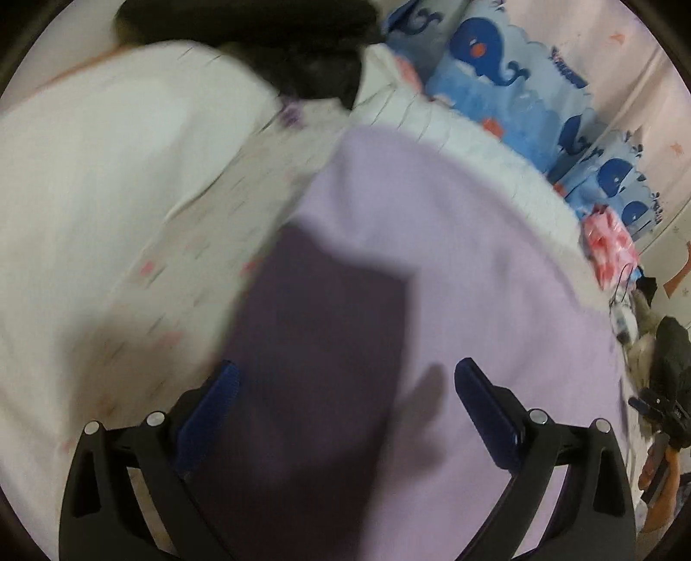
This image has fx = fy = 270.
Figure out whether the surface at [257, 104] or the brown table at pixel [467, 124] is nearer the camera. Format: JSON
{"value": null}

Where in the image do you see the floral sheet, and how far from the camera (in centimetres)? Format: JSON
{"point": [182, 242], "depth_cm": 16}

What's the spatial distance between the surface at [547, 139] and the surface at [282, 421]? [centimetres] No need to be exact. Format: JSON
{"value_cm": 117}

